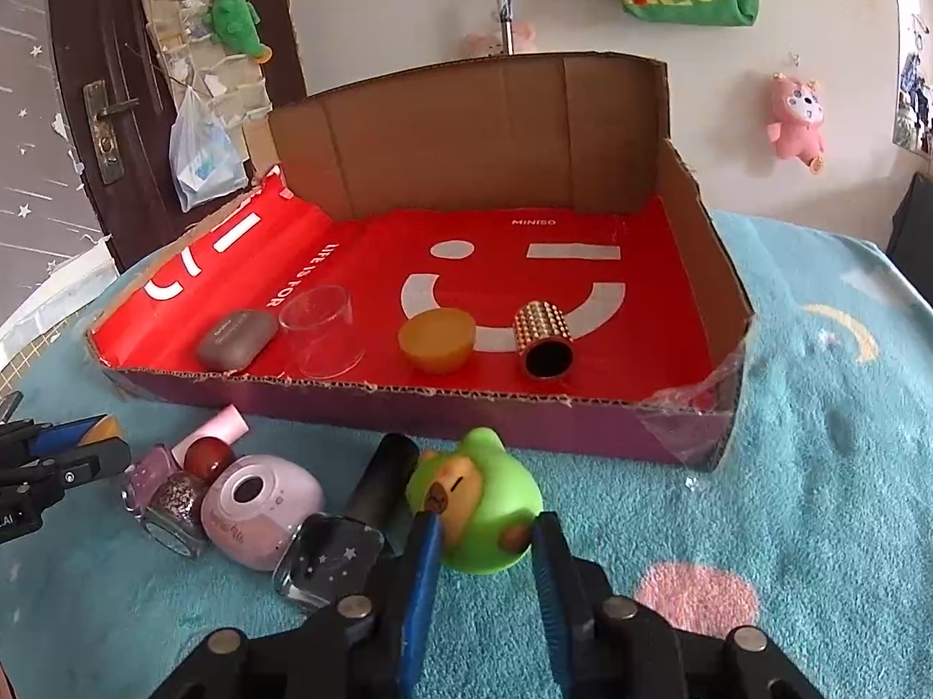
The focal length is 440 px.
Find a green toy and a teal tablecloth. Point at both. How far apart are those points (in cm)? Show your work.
Green toy: at (480, 512), depth ~ 11.8 cm
Teal tablecloth: at (842, 490), depth ~ 13.6 cm
Gap in the image plane ~ 15.0 cm
Depth gap = 13.6 - 11.8 = 1.8 cm
Distance = sqrt(gap in the image plane**2 + depth gap**2) = sqrt(15.0**2 + 1.8**2) = 15.1 cm
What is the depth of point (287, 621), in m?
0.13
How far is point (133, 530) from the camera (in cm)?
16.4
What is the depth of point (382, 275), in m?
0.28
